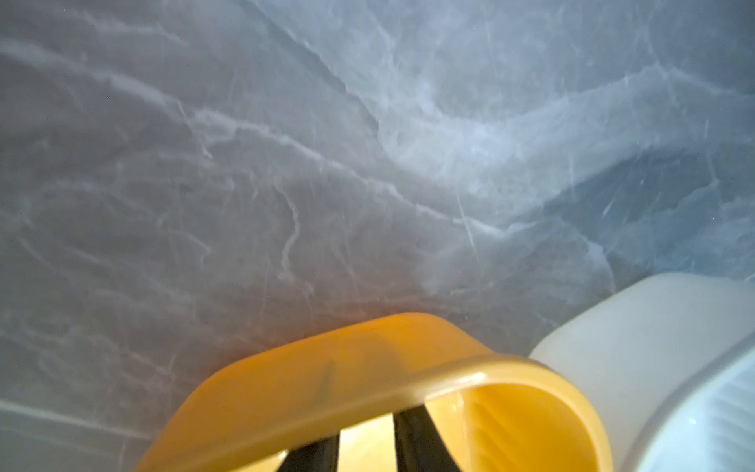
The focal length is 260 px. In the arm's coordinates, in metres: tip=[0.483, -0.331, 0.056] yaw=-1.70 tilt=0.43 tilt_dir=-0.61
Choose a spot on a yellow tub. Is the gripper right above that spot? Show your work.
Yellow tub: pixel (328, 386)
Going straight down, the gripper lands at: (350, 336)
Offset right in the image ≈ -0.013 m
Offset up in the image ≈ 0.009 m, after correcting for the viewing angle (in raw pixels, the point is below the landing spot)
Image right, in the arm's axes = (cos(yaw), sin(yaw)) = (cos(-1.70), sin(-1.70)) = (-0.129, -0.992)
Image up, in the arm's axes = (-sin(yaw), cos(yaw)) = (0.992, -0.129)
Move = offset right × image right + offset up × image up = -0.013 × (-0.129, -0.992) + 0.009 × (0.992, -0.129) = (0.011, 0.012) m
New position = tip + move = (0.483, -0.331) + (0.011, 0.012) = (0.494, -0.319) m
Length of the move = √(0.011² + 0.012²) = 0.016 m
Lined up (within 0.02 m)? 0.016 < 0.02, so yes
